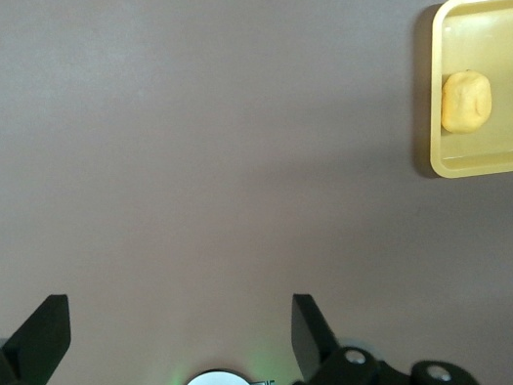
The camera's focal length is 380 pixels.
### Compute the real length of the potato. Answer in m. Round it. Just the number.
0.09

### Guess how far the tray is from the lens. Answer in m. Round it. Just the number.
0.55

